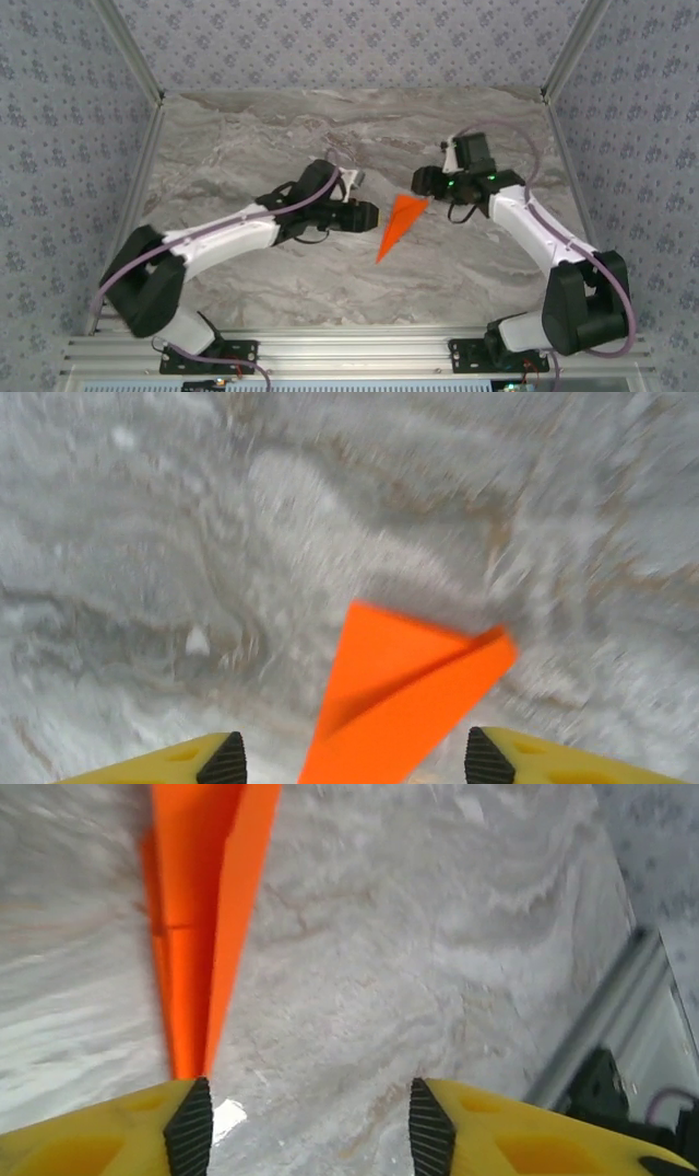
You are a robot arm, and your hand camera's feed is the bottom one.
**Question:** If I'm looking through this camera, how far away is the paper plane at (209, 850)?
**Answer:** 219 millimetres

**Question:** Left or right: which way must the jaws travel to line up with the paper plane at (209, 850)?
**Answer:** left

